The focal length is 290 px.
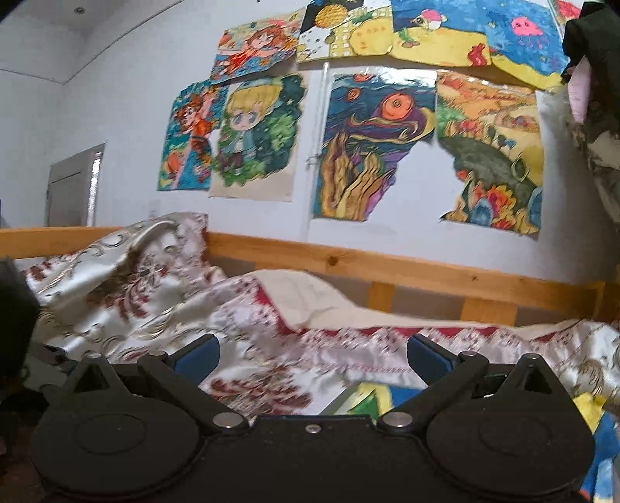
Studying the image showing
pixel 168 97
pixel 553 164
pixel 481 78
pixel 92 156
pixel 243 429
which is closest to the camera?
pixel 243 429

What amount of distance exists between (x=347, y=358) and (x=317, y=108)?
575 mm

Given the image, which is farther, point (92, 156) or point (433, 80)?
point (92, 156)

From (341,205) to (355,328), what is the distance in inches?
11.32

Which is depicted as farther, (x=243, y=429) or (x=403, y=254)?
(x=403, y=254)

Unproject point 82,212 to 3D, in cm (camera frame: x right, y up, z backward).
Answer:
(-111.3, 26.8, -105.3)

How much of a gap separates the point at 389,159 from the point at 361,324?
0.364 m

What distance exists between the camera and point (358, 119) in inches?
24.14

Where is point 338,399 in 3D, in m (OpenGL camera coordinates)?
(0.032, -0.171, -0.348)

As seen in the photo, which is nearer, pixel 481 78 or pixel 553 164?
pixel 553 164

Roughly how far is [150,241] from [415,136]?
1.974 feet

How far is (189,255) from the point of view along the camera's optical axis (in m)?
0.583

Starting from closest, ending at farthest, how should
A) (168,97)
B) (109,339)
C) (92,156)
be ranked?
(109,339), (168,97), (92,156)

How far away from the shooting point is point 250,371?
1.463ft

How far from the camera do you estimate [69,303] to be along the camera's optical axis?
308 millimetres

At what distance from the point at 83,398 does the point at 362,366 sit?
446 millimetres

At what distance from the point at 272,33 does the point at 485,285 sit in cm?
89.1

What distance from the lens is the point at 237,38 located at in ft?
2.335

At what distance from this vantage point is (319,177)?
65.7cm

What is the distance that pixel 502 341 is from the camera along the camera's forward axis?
393 mm

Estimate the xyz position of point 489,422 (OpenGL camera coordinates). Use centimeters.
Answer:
(3.8, -3.4, -4.8)

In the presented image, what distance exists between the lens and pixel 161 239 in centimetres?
52.9

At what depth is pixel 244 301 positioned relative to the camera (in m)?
0.491
